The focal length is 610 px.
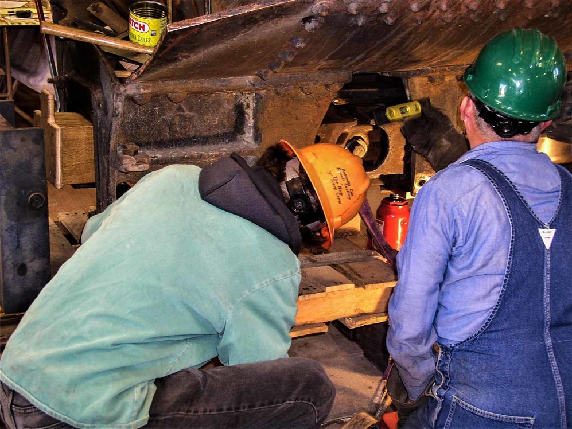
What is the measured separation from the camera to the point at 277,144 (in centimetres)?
231

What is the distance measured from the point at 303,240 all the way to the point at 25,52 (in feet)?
12.4

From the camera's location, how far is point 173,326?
5.60 feet

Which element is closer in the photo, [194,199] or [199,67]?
[194,199]

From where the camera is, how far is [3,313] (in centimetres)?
243

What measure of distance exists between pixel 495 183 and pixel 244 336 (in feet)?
2.81

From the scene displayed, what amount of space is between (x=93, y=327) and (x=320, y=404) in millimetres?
812

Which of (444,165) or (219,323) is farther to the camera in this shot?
(444,165)

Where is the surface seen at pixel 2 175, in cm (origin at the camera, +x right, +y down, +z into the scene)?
(-107, -15, 229)

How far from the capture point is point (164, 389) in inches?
71.9

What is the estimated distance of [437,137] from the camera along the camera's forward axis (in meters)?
3.29

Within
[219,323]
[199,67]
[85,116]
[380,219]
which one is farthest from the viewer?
[380,219]

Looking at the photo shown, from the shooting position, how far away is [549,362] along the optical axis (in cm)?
175

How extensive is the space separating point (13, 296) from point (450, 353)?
169 cm

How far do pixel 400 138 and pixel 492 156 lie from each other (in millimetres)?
1602

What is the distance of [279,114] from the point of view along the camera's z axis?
2961 mm

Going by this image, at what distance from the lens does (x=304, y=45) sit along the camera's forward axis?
2.55 meters

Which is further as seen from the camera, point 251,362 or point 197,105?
point 197,105

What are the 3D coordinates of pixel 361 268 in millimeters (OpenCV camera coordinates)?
(381, 270, 3070)

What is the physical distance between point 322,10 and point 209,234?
105 centimetres

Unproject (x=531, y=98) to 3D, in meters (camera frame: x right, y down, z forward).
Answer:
(0.72, -0.34, 1.80)

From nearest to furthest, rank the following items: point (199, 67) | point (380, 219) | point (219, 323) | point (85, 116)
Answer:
point (219, 323), point (199, 67), point (85, 116), point (380, 219)

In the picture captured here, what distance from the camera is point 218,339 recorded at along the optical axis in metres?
1.97
